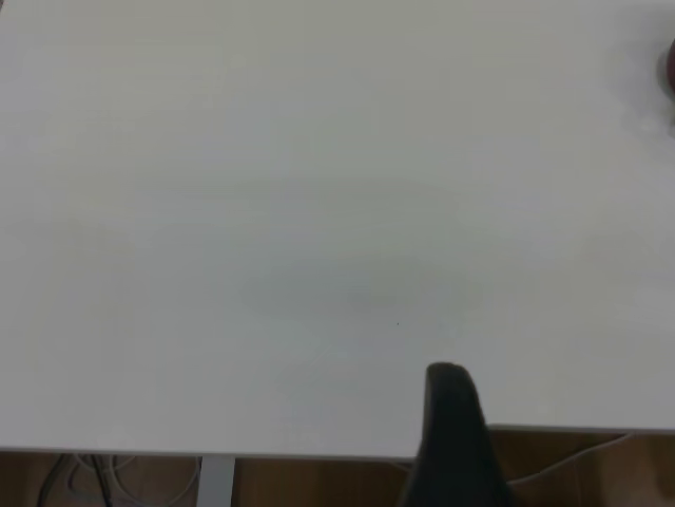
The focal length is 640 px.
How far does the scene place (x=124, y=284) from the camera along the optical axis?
1.638ft

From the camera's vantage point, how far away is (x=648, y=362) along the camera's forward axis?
47.6cm

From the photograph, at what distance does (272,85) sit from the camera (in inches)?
22.74

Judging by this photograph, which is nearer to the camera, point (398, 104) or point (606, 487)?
point (398, 104)

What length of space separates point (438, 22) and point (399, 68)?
6.5 cm

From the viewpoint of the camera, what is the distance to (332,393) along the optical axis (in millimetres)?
465

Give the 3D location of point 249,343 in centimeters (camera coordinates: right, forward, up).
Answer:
(-7.1, 48.0, -6.1)

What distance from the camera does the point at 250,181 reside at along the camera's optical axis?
1.762ft

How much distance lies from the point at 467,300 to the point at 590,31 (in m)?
0.30

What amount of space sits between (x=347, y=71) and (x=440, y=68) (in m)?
0.08

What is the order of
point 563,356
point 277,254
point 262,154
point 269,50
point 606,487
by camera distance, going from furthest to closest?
point 606,487
point 269,50
point 262,154
point 277,254
point 563,356

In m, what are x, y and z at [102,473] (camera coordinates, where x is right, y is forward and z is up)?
(-0.501, 1.350, -0.440)

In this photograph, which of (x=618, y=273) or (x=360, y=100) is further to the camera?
(x=360, y=100)

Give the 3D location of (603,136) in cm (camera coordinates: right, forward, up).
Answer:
(22.1, 55.5, 10.6)

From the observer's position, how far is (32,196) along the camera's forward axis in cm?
53.0

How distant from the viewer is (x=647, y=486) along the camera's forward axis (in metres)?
1.40

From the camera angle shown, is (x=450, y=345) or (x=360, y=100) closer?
(x=450, y=345)

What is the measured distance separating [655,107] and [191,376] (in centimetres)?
45.0

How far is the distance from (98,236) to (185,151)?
100 mm

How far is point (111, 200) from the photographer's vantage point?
529 mm

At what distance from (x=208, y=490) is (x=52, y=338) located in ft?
3.02

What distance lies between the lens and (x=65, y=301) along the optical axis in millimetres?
494

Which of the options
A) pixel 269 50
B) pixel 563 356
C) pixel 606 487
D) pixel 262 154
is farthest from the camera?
pixel 606 487
